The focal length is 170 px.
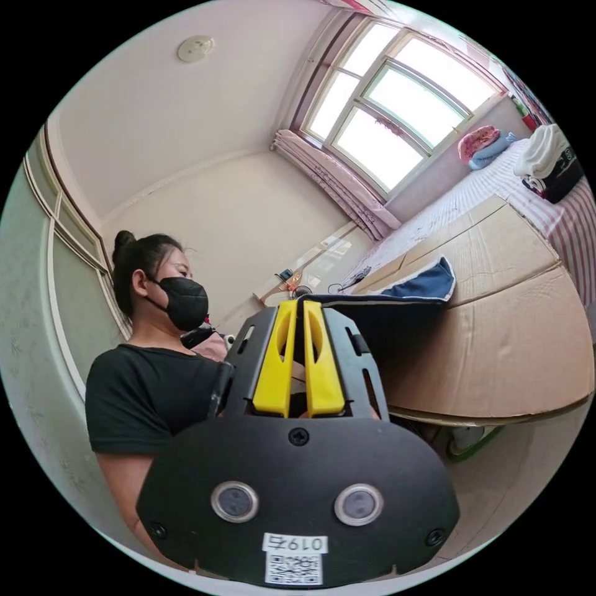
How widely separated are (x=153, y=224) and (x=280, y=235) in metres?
2.351

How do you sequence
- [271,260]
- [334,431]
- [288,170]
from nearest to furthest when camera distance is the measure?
[334,431]
[271,260]
[288,170]

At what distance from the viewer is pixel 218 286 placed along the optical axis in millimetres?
2390

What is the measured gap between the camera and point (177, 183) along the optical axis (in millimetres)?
2529

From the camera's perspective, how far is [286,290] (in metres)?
2.463

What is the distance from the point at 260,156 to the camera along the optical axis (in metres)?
3.234

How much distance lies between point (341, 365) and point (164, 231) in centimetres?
342.9

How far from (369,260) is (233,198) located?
268.1 centimetres

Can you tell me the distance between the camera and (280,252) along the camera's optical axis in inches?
109.58

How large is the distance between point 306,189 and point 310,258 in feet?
5.846

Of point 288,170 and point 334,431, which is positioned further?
point 288,170

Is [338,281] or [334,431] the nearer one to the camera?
[334,431]

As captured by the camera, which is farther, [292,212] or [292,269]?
[292,212]

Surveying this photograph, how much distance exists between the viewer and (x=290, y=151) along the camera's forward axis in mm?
3101

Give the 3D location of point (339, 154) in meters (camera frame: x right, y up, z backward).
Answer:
(0.862, 3.216, -2.960)

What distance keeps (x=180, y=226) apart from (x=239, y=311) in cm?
184.7

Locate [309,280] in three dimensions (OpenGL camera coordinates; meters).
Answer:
(0.146, 0.316, -2.639)

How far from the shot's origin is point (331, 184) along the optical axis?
316.5cm

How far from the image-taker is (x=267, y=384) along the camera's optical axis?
0.066 metres

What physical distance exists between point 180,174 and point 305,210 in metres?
2.825

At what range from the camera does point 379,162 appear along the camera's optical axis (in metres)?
2.737

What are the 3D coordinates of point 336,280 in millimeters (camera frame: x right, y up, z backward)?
(587, 346, -2773)

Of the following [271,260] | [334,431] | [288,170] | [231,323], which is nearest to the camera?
[334,431]
